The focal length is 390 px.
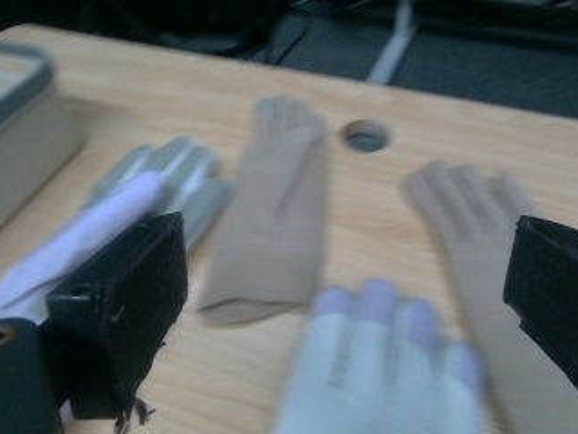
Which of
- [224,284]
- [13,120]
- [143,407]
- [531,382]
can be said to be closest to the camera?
[531,382]

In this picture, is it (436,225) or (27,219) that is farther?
(27,219)

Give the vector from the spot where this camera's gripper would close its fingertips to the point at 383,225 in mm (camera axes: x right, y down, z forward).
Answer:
(63, 0, 204)

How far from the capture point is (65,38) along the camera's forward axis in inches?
21.38

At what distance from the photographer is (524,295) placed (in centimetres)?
8.3

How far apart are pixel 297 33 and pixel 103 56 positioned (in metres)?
1.380

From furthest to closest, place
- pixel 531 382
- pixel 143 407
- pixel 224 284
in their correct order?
1. pixel 224 284
2. pixel 143 407
3. pixel 531 382

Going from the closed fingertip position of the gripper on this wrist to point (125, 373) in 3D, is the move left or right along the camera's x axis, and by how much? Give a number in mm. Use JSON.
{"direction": "left", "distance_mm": 42}

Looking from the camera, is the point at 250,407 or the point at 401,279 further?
the point at 401,279

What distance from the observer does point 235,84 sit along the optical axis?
1.495 ft

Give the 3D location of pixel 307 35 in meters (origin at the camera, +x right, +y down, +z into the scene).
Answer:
(0.085, -0.794, 1.709)

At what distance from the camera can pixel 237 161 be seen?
376 millimetres

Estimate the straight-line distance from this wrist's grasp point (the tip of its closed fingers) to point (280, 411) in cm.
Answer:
14.4

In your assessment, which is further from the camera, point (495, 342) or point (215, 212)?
point (215, 212)

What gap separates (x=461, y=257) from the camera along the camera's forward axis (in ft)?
0.898

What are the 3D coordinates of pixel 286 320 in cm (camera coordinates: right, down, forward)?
(-0.2, 7.2, 27.4)

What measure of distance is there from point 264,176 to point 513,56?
5.059 feet

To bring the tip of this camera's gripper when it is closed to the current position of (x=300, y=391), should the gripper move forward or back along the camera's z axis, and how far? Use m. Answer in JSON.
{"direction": "forward", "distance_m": 0.102}

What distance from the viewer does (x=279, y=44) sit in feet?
5.481

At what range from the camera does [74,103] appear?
1.480ft

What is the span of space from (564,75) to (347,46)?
0.827m

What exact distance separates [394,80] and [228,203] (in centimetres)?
126.6

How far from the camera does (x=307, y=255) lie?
0.304m

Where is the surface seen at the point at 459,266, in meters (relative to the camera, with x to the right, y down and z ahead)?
(0.120, 0.035, 0.270)

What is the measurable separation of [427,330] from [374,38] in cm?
167.3

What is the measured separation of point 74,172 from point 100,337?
369 millimetres

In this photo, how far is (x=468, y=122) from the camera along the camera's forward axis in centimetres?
38.5
